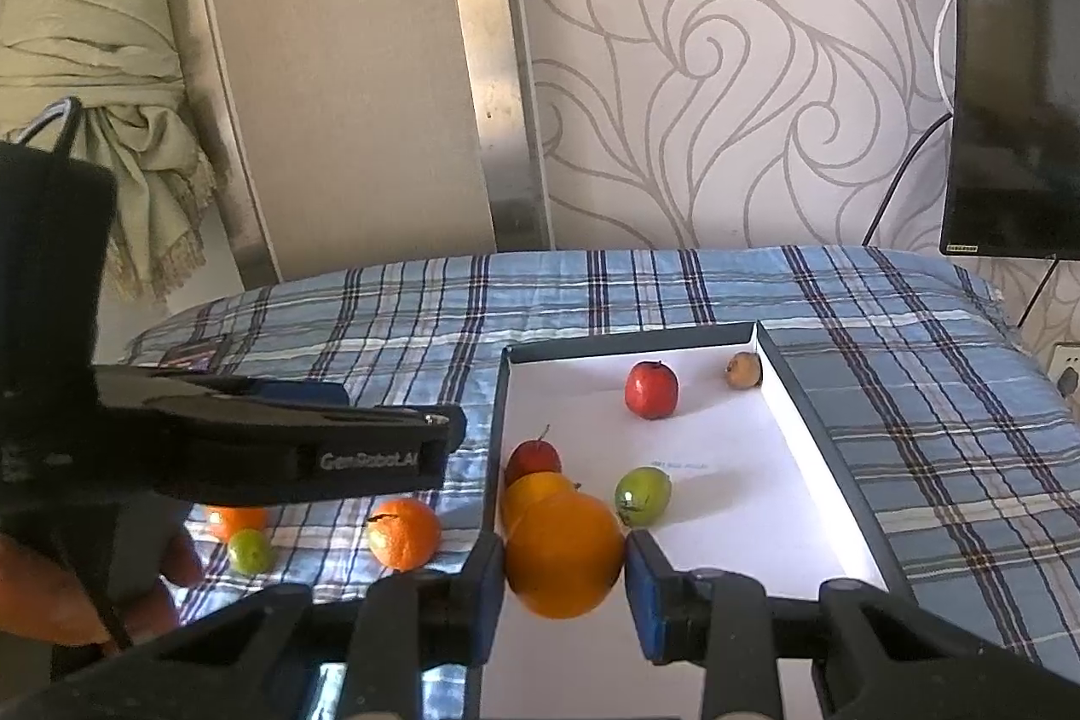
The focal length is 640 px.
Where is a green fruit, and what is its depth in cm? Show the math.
Position in the image: (642, 493)
Edges: (615, 497), (670, 497)
Apparent span = 670 − 615 = 55 px
Real span ≈ 2.8 cm
Distance = focal length × real span / apparent span = 640 × 2.8 / 55 = 32.6 cm
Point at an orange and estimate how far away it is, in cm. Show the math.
Position in the image: (566, 551)
Edges: (531, 610), (597, 500)
Apparent span = √((597 − 531)² + (610 − 500)²) = 128 px
Real span ≈ 2.8 cm
Distance = focal length × real span / apparent span = 640 × 2.8 / 128 = 14.0 cm
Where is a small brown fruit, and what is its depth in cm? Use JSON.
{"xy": [746, 371], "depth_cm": 40.1}
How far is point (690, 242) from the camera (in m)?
0.716
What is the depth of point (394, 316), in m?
0.549
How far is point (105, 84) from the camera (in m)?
0.470
